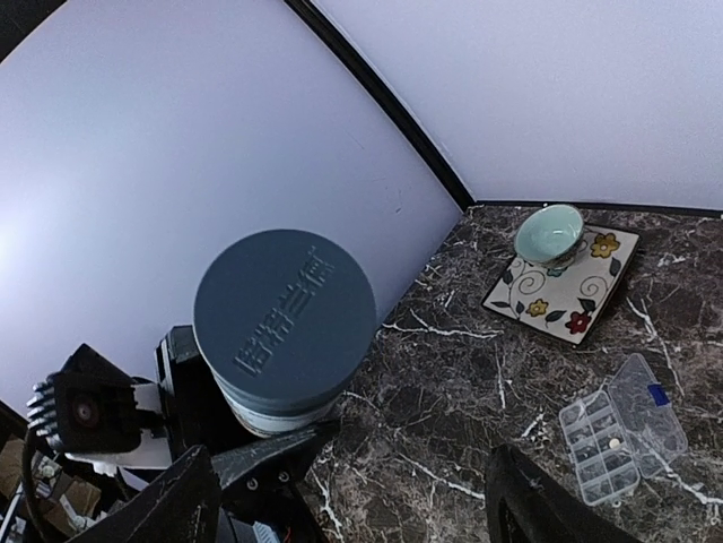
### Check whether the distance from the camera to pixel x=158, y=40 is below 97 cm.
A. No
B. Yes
B.

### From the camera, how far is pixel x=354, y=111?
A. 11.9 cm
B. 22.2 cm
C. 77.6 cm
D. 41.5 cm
C.

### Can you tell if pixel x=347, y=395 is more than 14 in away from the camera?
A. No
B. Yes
B.

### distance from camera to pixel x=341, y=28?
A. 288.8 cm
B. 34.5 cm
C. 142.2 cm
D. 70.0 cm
D.

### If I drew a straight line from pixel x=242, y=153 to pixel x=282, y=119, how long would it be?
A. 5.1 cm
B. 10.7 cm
B.

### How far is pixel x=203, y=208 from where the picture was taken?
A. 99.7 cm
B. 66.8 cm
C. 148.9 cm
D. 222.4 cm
B.

